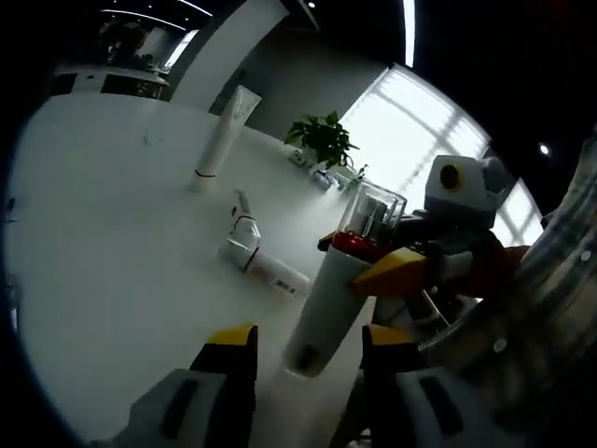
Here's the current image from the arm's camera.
How far would I have to move to get from the spot at (420,124) to the tall white tube at (222,131) in a straight line? Answer in a sentence.
A string stretched from the spot at (420,124) to the tall white tube at (222,131) would measure 2.561 m.
How far would I have to move to get from the small white bottle at (261,257) to the green potted plant at (322,140) in a straight line? Answer in a sentence.
A string stretched from the small white bottle at (261,257) to the green potted plant at (322,140) would measure 0.915 m.
How far would I have to move to get from the spot at (340,137) to the spot at (207,286) in a straight line? Answer in a sentence.
A string stretched from the spot at (340,137) to the spot at (207,286) would measure 1.024 m.
How far would I have to move to get from the spot at (160,280) to the spot at (318,347) in a straight line? Answer in a sentence.
A string stretched from the spot at (160,280) to the spot at (318,347) would measure 0.155 m.
How far would I have to move to get from the spot at (268,322) to the spot at (318,69) in a straight line? Answer in a sentence.
A string stretched from the spot at (268,322) to the spot at (318,69) would measure 3.077 m.
Hey, which is nearer the camera, the green potted plant at (322,140) or the spot at (318,69)? Answer in a sentence.
Of the green potted plant at (322,140) and the spot at (318,69), the lower depth value goes to the green potted plant at (322,140).
I'd like the distance from the camera to the tall white tube at (222,131). Answer in a sentence.
Judging by eye, the tall white tube at (222,131) is 0.242 m from the camera.
